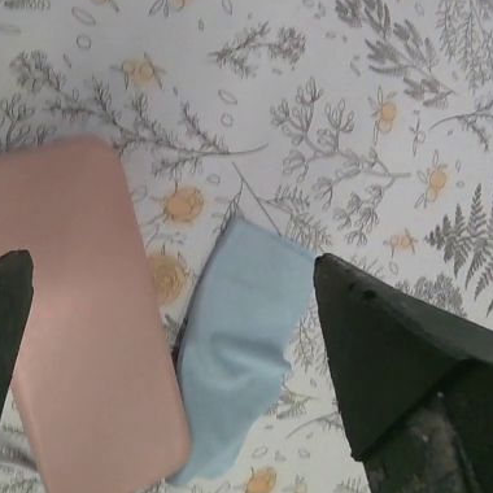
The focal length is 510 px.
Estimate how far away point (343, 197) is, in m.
0.286
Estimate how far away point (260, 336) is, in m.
0.276
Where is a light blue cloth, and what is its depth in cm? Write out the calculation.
Location: (254, 291)
Edge pixels: (198, 477), (271, 232)
Span in the image = √((271 - 198)² + (477 - 232)²) = 256 px
Real span ≈ 14.1 cm
Depth = focal length · real span / span in the image = 510 · 14.1 / 256 = 28.1 cm
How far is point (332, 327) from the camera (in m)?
0.131
